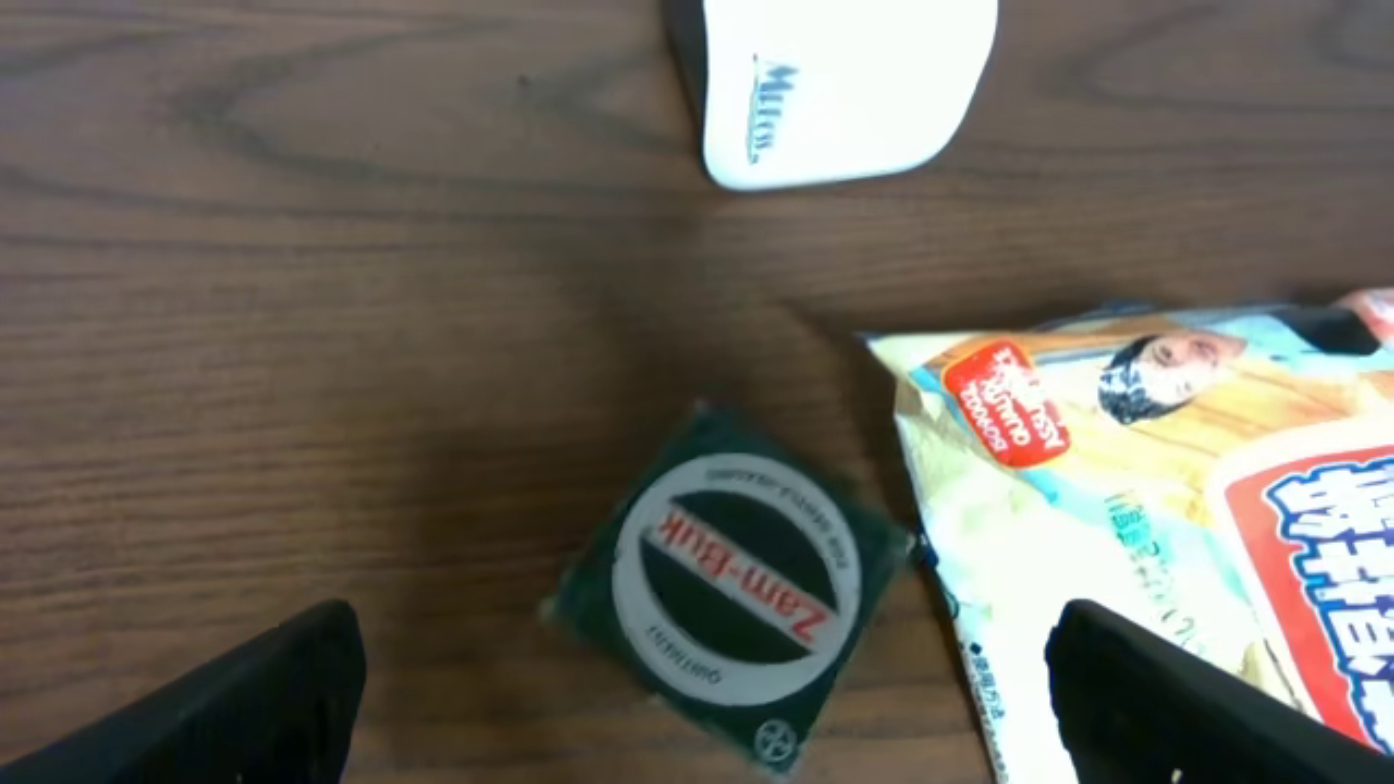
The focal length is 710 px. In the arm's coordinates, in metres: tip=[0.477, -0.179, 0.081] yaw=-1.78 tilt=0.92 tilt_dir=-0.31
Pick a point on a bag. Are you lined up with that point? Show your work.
Bag: at (1177, 501)
Where the gripper would land if lowered vertically: (658, 678)
Offset right in the picture ≈ 0.108 m
Offset up in the picture ≈ 0.035 m
Picture right, in the arm's axes = (cos(yaw), sin(yaw)) = (cos(-1.78), sin(-1.78)) = (-0.208, -0.978)
Picture up, in the arm's axes = (-sin(yaw), cos(yaw)) = (0.978, -0.208)
Move = offset right × picture right + offset up × picture up = 0.108 × (-0.208, -0.978) + 0.035 × (0.978, -0.208) = (0.012, -0.113) m
Goal = tip + move = (0.477, -0.179) + (0.012, -0.113) = (0.489, -0.292) m
Length of the move = √(0.012² + (-0.113)²) = 0.114 m
Lined up (within 0.02 m)? 0.114 ≥ 0.02, so no
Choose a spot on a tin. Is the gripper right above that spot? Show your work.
Tin: at (732, 589)
Where the gripper would land if lowered vertically: (658, 678)
Offset right in the picture ≈ 0.015 m
Offset up in the picture ≈ 0.020 m
Picture right, in the arm's axes = (cos(yaw), sin(yaw)) = (cos(-1.78), sin(-1.78)) = (-0.208, -0.978)
Picture up, in the arm's axes = (-sin(yaw), cos(yaw)) = (0.978, -0.208)
Move = offset right × picture right + offset up × picture up = 0.015 × (-0.208, -0.978) + 0.020 × (0.978, -0.208) = (0.016, -0.019) m
Goal = tip + move = (0.477, -0.179) + (0.016, -0.019) = (0.493, -0.198) m
Length of the move = √(0.016² + (-0.019)²) = 0.025 m
Lined up (within 0.02 m)? 0.025 ≥ 0.02, so no
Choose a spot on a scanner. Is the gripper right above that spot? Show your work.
Scanner: at (839, 88)
Where the gripper would land if lowered vertically: (658, 678)
Offset right in the picture ≈ 0.044 m
Offset up in the picture ≈ 0.159 m
Picture right, in the arm's axes = (cos(yaw), sin(yaw)) = (cos(-1.78), sin(-1.78)) = (-0.208, -0.978)
Picture up, in the arm's axes = (-sin(yaw), cos(yaw)) = (0.978, -0.208)
Move = offset right × picture right + offset up × picture up = 0.044 × (-0.208, -0.978) + 0.159 × (0.978, -0.208) = (0.146, -0.076) m
Goal = tip + move = (0.477, -0.179) + (0.146, -0.076) = (0.623, -0.255) m
Length of the move = √(0.146² + (-0.076)²) = 0.165 m
Lined up (within 0.02 m)? 0.165 ≥ 0.02, so no
